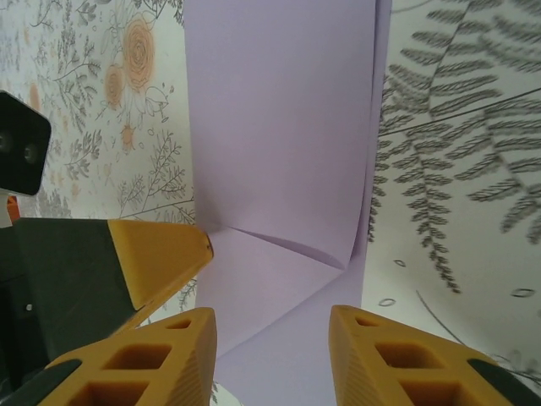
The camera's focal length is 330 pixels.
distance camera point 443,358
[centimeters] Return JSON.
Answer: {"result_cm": 6}
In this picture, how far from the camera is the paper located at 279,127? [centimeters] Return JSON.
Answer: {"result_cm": 13}
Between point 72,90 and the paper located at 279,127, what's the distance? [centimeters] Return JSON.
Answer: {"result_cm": 25}
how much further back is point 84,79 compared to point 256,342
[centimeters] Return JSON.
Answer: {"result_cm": 10}
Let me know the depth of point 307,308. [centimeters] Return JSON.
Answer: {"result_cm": 13}
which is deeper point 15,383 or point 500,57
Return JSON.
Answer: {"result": "point 15,383"}
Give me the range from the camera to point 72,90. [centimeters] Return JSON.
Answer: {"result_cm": 29}
